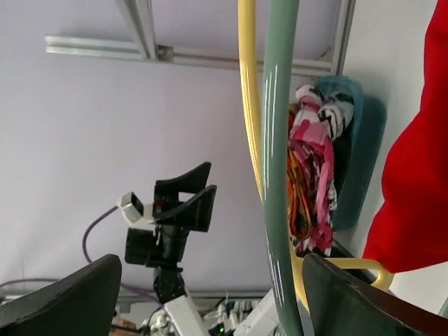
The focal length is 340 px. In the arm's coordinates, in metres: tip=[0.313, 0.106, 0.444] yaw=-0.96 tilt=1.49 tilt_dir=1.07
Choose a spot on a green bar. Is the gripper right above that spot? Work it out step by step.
Green bar: pixel (282, 21)
Spot straight below the gripper: (441, 262)
Error right in the picture ≈ 0.071 m (as if seen from straight overhead; perspective puts the point's pixel left of the landing spot)
Error up in the picture ≈ 0.060 m
Picture right, in the arm's axes = (cos(yaw), sin(yaw)) = (cos(-0.96), sin(-0.96)) = (0.574, -0.819)
Picture up, in the arm's axes = (-sin(yaw), cos(yaw)) = (0.819, 0.574)
Move = error right × picture right + error up × picture up = 0.071 × (0.574, -0.819) + 0.060 × (0.819, 0.574) = (0.090, -0.024) m
Target = tip + move = (0.313, 0.106) + (0.090, -0.024) = (0.403, 0.082) m
Distance to move = √(0.090² + (-0.024)²) = 0.093 m
Lined up (within 0.02 m)? 0.093 ≥ 0.02, so no
